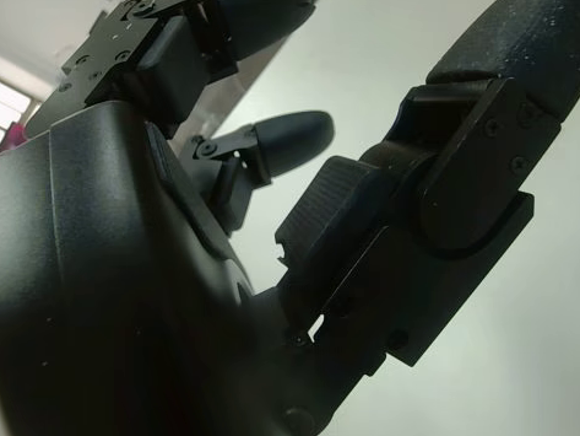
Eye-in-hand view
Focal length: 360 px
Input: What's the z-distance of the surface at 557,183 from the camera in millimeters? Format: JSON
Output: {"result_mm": 216}
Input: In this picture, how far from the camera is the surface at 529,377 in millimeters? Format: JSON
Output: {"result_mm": 198}
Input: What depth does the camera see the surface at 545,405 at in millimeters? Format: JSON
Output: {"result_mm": 190}
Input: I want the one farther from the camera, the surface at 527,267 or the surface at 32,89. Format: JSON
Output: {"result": "surface at 32,89"}
